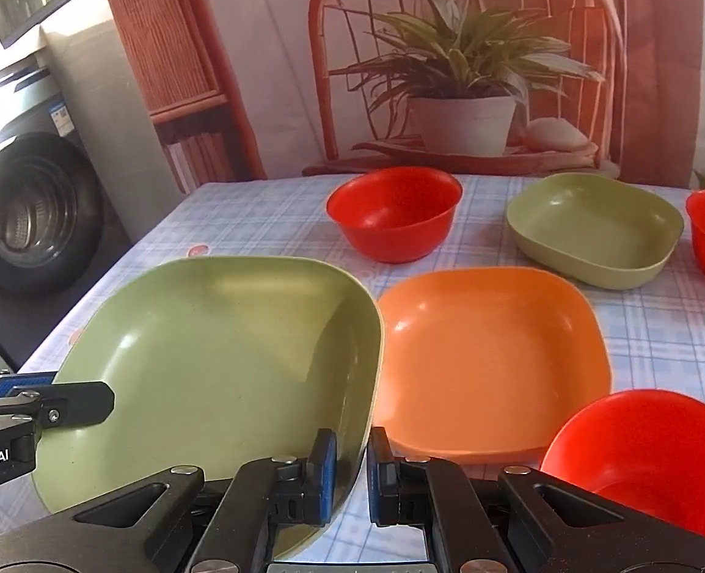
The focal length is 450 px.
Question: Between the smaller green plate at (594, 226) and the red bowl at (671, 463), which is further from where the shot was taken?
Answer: the smaller green plate

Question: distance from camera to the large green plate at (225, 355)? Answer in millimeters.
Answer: 188 mm

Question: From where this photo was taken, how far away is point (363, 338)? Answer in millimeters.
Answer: 176 mm

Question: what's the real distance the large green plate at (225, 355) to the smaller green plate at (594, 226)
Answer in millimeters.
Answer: 350 mm

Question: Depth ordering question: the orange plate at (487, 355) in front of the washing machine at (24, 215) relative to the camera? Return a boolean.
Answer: true

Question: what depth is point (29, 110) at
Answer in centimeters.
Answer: 105 cm

